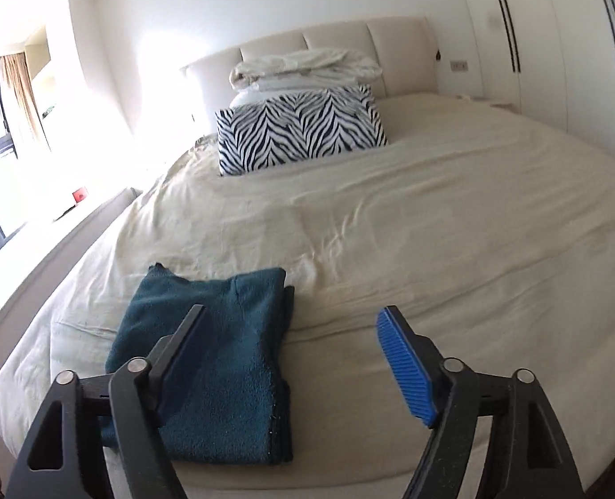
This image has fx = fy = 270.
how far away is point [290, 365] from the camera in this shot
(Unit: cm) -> Roughly 27.9 cm from the viewpoint.
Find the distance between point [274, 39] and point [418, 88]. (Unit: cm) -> About 138.4 cm.
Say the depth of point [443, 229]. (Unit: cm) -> About 42.0 cm from the camera.
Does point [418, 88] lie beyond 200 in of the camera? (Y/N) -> N.
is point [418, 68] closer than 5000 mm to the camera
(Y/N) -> Y.
